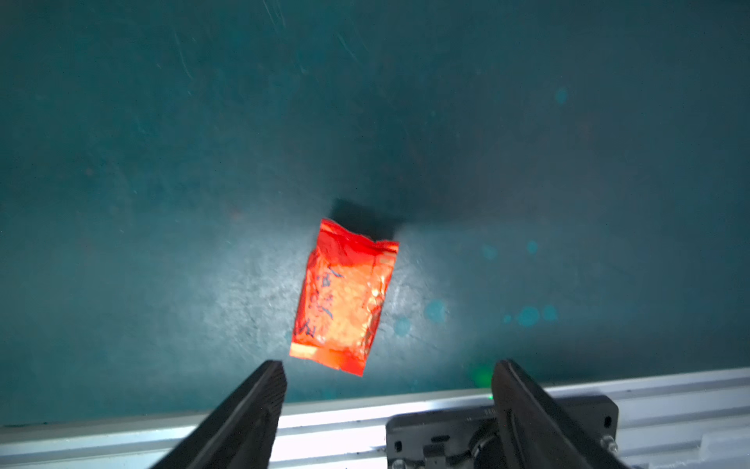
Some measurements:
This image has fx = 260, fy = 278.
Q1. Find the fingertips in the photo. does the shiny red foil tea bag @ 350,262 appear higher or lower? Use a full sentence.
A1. In the photo, the shiny red foil tea bag @ 350,262 appears higher than the fingertips.

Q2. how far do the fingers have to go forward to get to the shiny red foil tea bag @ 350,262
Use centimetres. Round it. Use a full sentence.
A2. In the gripper's forward direction, the gap from the tips to the shiny red foil tea bag @ 350,262 measures 8 centimetres.

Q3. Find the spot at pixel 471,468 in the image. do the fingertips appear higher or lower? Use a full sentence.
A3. The fingertips are higher in the image.

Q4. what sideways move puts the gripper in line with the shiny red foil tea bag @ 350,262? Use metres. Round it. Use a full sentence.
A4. The lateral offset of the shiny red foil tea bag @ 350,262 from the gripper fingertips is 0.02 metres left.

